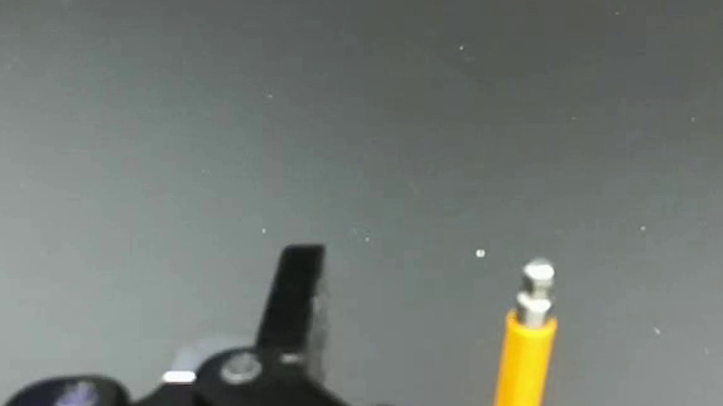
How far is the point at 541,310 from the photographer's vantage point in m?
0.151

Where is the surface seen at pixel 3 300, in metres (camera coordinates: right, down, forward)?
(-0.105, 0.028, 0.278)

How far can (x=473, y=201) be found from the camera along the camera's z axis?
0.976ft

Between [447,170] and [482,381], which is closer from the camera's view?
[482,381]

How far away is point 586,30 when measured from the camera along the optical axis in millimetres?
323

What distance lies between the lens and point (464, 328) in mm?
282

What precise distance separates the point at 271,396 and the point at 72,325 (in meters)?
0.181

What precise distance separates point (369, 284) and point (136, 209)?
0.247 ft

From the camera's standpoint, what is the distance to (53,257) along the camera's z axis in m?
0.283

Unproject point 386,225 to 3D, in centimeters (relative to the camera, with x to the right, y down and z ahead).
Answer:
(0.8, 0.7, 29.3)

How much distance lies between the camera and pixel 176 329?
278 mm

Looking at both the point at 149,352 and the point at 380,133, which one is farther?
the point at 380,133

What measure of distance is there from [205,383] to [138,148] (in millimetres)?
195

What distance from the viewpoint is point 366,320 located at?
0.923ft

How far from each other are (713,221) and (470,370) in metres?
0.097

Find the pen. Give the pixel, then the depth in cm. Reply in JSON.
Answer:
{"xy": [520, 383], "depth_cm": 15.5}

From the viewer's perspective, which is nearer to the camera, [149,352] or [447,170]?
[149,352]

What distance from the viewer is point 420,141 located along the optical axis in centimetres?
30.4
